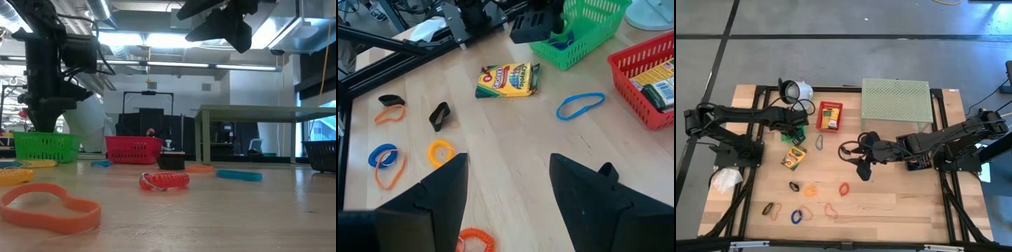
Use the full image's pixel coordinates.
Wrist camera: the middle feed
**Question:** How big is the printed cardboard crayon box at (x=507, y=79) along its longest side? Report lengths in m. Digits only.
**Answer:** 0.111

